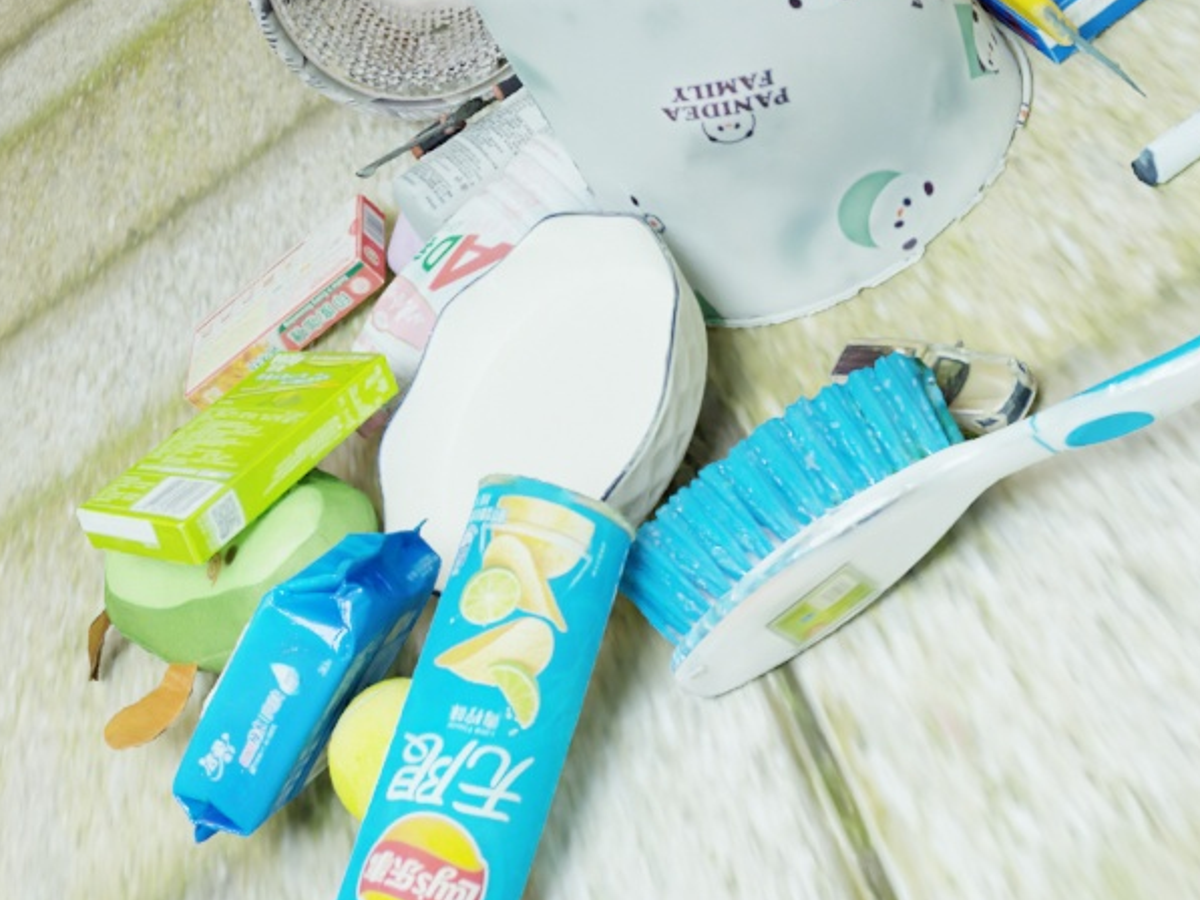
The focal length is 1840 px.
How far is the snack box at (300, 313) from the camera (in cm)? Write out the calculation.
Endpoints: (185, 392), (387, 228)
Real span: about 16.5 cm
Span in pixels = sqrt((387 - 185)^2 + (392 - 228)^2) = 260 px
Depth = focal length * real span / span in pixels = 1840 * 16.5 / 260 = 116.8 cm
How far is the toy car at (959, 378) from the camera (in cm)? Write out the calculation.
Endpoints: (849, 342), (1026, 415)
Real span: about 8.1 cm
Span in pixels = sqrt((1026 - 849)^2 + (415 - 342)^2) = 191 px
Depth = focal length * real span / span in pixels = 1840 * 8.1 / 191 = 78.0 cm
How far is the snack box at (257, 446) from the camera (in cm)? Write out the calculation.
Endpoints: (122, 551), (375, 353)
Real span: about 16.2 cm
Span in pixels = sqrt((375 - 122)^2 + (551 - 353)^2) = 321 px
Depth = focal length * real span / span in pixels = 1840 * 16.2 / 321 = 92.9 cm
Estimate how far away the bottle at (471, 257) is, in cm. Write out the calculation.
Endpoints: (363, 348), (566, 153)
Real span: about 15.8 cm
Span in pixels = sqrt((566 - 363)^2 + (348 - 153)^2) = 281 px
Depth = focal length * real span / span in pixels = 1840 * 15.8 / 281 = 103.5 cm
